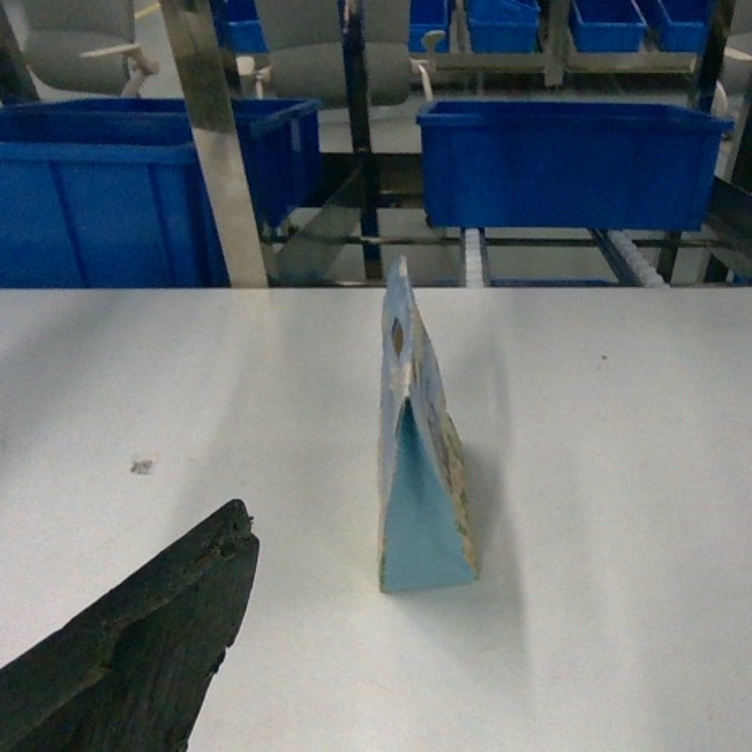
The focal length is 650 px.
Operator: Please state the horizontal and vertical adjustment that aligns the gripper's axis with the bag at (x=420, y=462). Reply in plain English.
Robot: It's 3.3 cm to the left and 12.4 cm down.
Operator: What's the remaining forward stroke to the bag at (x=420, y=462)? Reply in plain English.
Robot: Roughly 17.5 cm.
